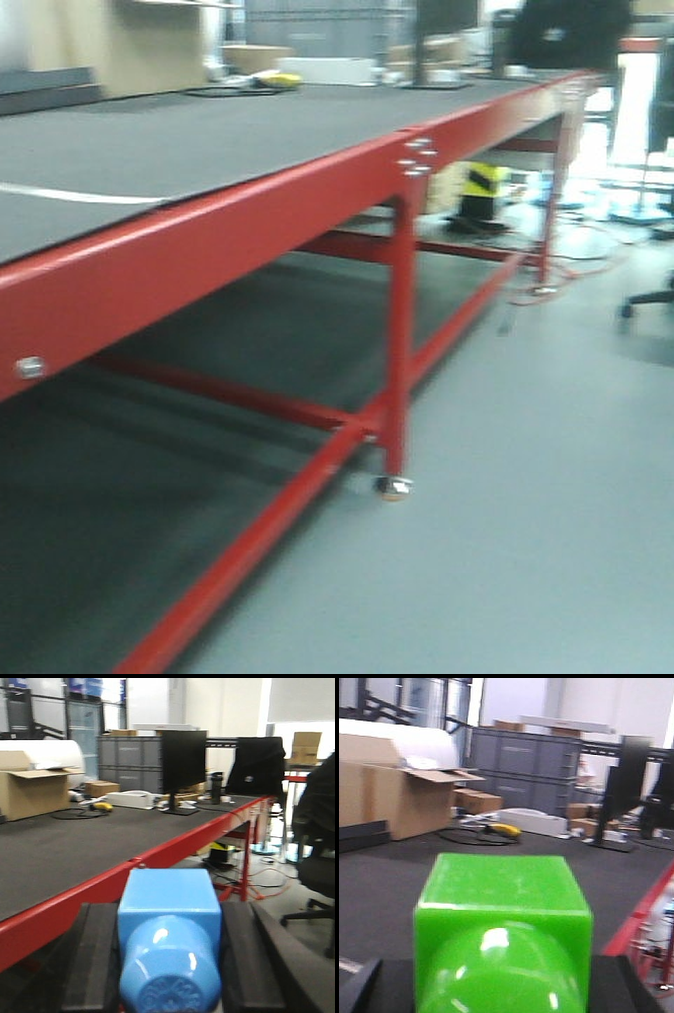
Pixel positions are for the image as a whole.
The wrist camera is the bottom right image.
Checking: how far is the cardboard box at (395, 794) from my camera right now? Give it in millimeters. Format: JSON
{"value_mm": 1681}
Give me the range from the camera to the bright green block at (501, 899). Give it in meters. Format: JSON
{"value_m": 0.099}
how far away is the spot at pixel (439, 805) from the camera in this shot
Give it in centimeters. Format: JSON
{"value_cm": 196.6}
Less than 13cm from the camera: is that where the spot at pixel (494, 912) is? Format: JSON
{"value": true}
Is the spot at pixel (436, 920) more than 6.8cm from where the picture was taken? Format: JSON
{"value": true}
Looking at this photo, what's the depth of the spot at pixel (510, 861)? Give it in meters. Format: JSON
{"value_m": 0.119}
